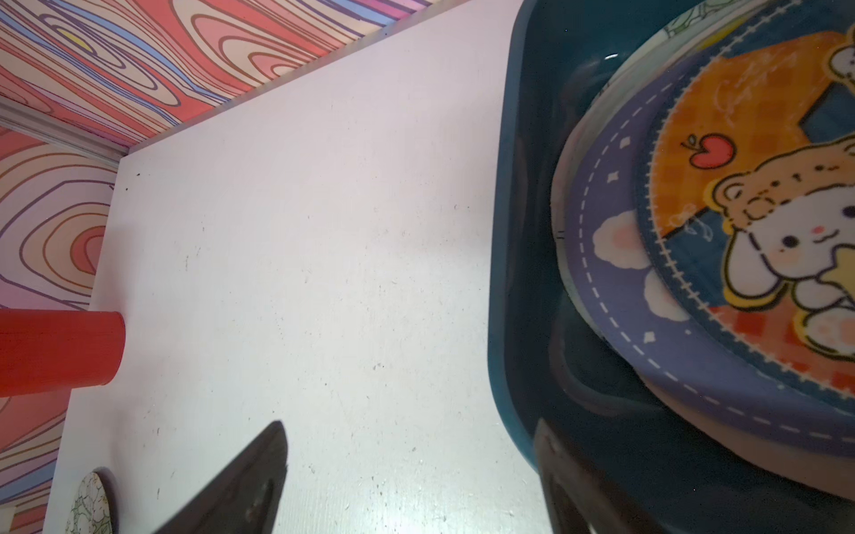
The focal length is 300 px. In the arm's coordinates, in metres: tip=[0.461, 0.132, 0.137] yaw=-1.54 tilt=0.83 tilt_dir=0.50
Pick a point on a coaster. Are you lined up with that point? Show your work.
Coaster: pixel (746, 171)
Going straight down, the gripper lands at: (496, 391)
Error right in the picture ≈ 0.125 m
Error up in the picture ≈ 0.098 m
Picture right, in the arm's axes = (cos(yaw), sin(yaw)) = (cos(-1.54), sin(-1.54)) = (0.031, -1.000)
Picture up, in the arm's axes = (-sin(yaw), cos(yaw)) = (1.000, 0.031)
Move = error right × picture right + error up × picture up = 0.125 × (0.031, -1.000) + 0.098 × (1.000, 0.031) = (0.102, -0.122) m
Goal = tip + move = (0.461, 0.132) + (0.102, -0.122) = (0.563, 0.010) m
Distance to move = √(0.102² + (-0.122)²) = 0.159 m
Lined up (within 0.02 m)? 0.159 ≥ 0.02, so no
